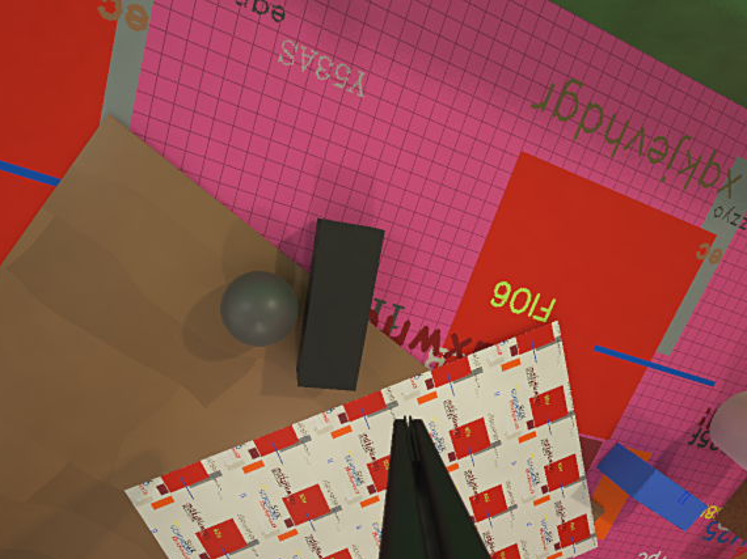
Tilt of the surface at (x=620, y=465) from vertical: 0 degrees
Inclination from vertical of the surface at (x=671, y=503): 90 degrees
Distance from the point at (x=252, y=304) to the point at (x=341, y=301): 4.6cm
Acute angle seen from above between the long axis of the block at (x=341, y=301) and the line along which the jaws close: 81 degrees
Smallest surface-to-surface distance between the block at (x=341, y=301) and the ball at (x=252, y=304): 0.5cm
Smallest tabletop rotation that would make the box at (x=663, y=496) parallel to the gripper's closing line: 35 degrees
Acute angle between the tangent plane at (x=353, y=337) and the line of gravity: 90 degrees
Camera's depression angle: 73 degrees
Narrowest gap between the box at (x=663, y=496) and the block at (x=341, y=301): 21.6cm
